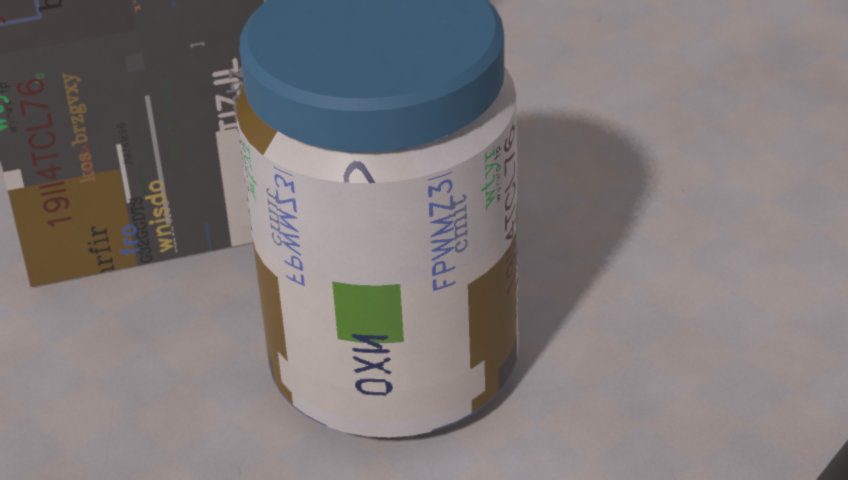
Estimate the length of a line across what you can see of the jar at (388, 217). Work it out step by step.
Real span ≈ 6.5 cm
Endpoints: (250, 219), (516, 217)
Span in the image = sqrt((516 - 250)^2 + (219 - 217)^2) = 266 px
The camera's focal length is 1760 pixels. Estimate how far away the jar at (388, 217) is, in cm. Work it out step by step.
Depth = focal length * real span / span in the image = 1760 * 6.5 / 266 = 43.0 cm
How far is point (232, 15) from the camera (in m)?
0.473
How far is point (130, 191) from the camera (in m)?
0.499
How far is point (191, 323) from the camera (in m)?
0.496
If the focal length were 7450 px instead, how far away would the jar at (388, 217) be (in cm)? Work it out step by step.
Depth = focal length * real span / span in the image = 7450 * 6.5 / 266 = 182.0 cm
